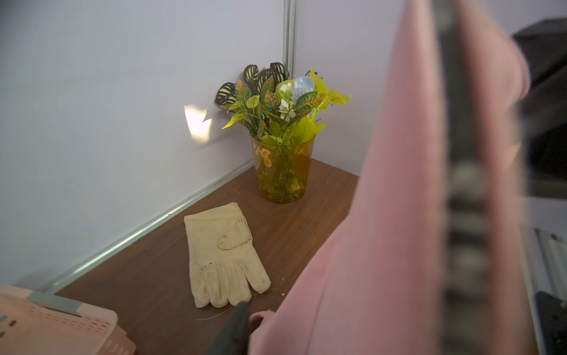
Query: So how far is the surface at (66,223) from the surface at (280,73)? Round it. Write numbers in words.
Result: Fifty-one centimetres
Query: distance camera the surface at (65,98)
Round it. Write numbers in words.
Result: Thirty centimetres
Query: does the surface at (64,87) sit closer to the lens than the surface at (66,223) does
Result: Yep
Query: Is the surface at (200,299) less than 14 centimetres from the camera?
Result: Nope
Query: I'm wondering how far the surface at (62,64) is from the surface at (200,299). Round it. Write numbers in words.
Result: Thirty-nine centimetres
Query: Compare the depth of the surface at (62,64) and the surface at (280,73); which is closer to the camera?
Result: The surface at (62,64)
